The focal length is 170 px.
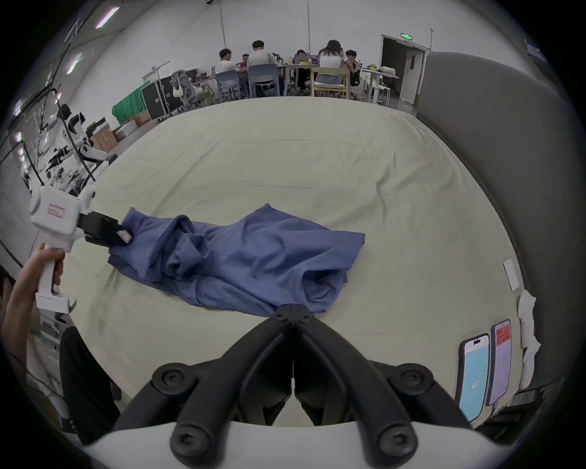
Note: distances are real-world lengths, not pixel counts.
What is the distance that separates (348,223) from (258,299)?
184 mm

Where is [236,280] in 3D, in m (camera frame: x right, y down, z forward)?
(-0.071, 0.057, 0.209)

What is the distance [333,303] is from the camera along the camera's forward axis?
0.680ft

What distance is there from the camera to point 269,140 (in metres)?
0.474

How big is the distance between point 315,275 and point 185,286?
184mm

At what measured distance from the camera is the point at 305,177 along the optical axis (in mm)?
355

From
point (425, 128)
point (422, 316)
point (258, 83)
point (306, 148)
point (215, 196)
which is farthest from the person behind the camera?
point (258, 83)

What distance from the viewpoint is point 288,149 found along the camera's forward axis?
43.2 centimetres

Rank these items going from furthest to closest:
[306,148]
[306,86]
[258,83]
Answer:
[306,86]
[258,83]
[306,148]

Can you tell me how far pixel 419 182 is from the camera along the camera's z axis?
0.351 m

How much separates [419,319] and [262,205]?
31.7cm

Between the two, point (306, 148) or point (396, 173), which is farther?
point (306, 148)

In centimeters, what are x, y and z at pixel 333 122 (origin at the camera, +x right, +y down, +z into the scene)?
(15.5, -42.9, 56.4)

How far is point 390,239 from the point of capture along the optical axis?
0.259 m

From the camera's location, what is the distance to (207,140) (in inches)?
20.65

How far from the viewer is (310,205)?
307 mm

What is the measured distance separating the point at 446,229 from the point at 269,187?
0.377m

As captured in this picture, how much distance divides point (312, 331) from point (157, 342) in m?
0.246

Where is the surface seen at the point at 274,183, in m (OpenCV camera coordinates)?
(-0.037, -0.106, 0.347)

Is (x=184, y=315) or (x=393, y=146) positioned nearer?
(x=184, y=315)

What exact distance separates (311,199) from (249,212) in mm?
115

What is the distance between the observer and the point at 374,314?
0.638 feet

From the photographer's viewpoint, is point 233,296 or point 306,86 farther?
point 306,86
